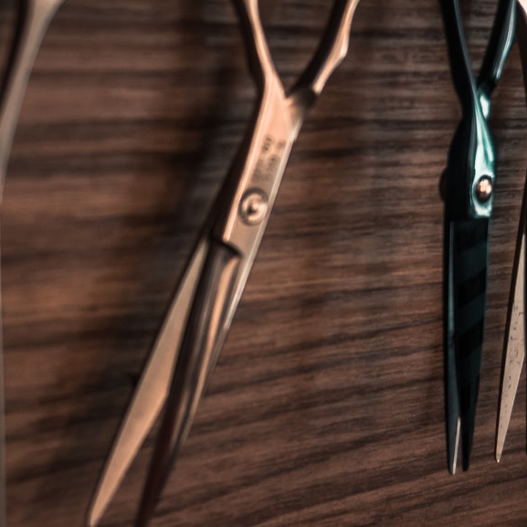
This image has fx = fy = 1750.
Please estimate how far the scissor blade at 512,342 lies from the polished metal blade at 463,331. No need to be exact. 2 centimeters
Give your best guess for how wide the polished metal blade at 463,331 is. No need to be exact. Close to 1 centimeter.
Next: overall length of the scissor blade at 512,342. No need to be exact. It comes to about 7 centimeters.
